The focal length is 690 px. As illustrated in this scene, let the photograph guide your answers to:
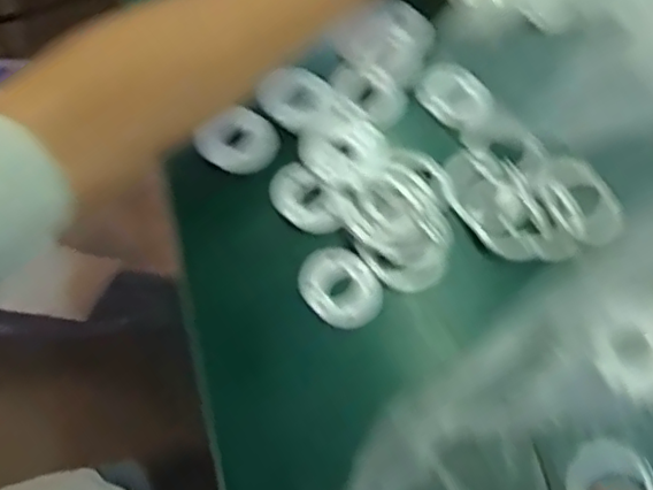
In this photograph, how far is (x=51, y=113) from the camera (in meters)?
0.328

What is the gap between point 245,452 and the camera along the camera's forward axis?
0.433 meters

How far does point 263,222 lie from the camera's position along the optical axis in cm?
46.6

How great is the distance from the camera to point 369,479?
1.144 feet

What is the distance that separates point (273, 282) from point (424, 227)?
0.356ft

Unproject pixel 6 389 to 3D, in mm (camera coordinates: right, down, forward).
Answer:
(-531, 240, 1158)

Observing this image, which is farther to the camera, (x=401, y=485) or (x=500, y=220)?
(x=500, y=220)

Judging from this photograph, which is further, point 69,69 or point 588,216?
point 588,216

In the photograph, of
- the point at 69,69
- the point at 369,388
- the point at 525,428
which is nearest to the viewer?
the point at 69,69

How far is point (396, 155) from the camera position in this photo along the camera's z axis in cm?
46.5

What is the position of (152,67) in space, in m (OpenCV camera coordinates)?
(-0.088, -0.090, 0.350)

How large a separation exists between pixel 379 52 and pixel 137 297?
0.802 metres

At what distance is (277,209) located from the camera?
0.452 m

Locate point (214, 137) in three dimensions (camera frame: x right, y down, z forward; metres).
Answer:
(-0.075, -0.072, 0.462)

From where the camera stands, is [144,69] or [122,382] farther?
[122,382]

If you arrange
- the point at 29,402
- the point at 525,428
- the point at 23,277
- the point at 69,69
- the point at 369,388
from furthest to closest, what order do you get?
1. the point at 29,402
2. the point at 23,277
3. the point at 369,388
4. the point at 525,428
5. the point at 69,69

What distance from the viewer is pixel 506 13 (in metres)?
0.497

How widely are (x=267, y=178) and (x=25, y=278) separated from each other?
0.708 m

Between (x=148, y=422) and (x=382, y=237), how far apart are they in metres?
0.824

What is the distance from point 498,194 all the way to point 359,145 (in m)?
0.100

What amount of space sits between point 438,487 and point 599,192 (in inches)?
8.75

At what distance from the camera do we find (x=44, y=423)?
115.8cm

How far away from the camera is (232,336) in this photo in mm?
463
